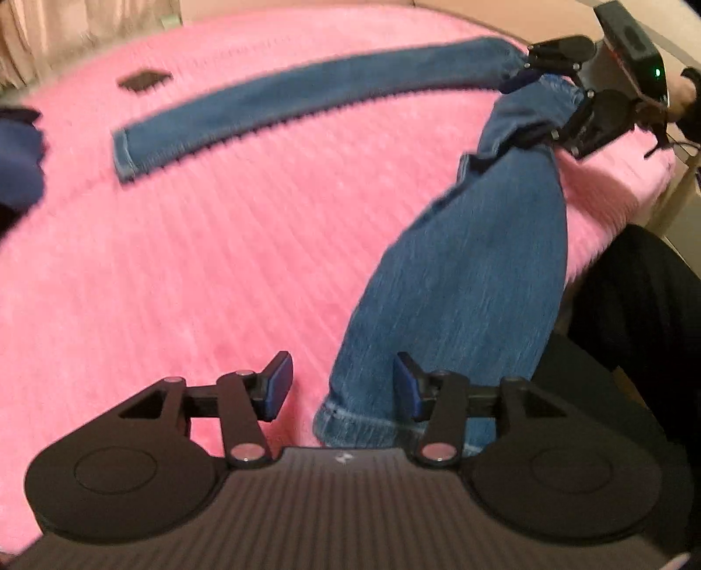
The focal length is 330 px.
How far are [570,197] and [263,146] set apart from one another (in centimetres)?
32.6

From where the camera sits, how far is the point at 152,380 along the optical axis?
0.169 m

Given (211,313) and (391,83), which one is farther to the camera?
(391,83)

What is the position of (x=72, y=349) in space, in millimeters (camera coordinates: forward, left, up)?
(174, 198, -48)

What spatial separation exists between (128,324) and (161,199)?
127mm

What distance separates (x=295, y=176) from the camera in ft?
0.903

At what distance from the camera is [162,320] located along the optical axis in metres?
0.191

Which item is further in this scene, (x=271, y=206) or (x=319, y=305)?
(x=271, y=206)

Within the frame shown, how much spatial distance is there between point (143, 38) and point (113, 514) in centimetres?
145.6

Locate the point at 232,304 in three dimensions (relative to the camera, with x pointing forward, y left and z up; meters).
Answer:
(0.199, 0.071, -0.014)

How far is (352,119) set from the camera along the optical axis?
1.115 ft

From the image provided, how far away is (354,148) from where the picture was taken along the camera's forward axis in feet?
0.993

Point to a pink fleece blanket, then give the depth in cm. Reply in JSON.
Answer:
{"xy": [197, 245], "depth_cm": 22.8}

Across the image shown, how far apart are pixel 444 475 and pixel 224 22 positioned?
4.199ft

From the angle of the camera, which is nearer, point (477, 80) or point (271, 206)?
point (271, 206)

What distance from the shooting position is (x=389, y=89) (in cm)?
38.6

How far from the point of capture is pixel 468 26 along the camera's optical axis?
92.9cm

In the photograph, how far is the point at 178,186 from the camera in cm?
27.0
